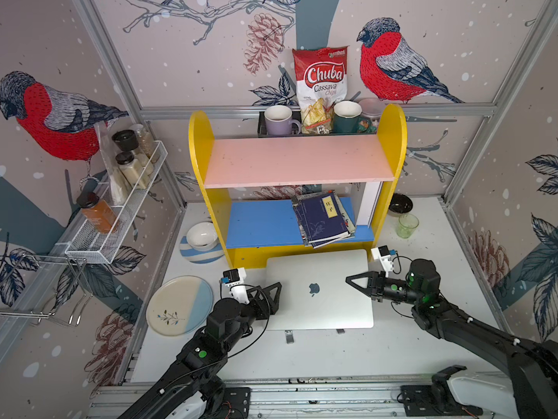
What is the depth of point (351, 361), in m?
0.816
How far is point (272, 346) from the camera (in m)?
0.844
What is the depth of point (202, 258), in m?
1.038
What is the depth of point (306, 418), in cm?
72.9
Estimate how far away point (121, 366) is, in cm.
85.7
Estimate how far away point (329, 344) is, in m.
0.855
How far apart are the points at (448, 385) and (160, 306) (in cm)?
85.4
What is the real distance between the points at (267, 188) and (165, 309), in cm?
61.8
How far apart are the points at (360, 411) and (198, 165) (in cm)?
74.7
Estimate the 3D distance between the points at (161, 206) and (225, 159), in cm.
51.3
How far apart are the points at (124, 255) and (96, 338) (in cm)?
25.1
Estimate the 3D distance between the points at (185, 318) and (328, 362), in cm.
46.7
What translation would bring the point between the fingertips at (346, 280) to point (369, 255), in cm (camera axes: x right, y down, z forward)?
6.5, -6.9, 1.0
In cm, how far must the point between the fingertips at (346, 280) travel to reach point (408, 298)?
16.2
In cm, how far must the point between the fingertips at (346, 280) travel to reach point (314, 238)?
18.3
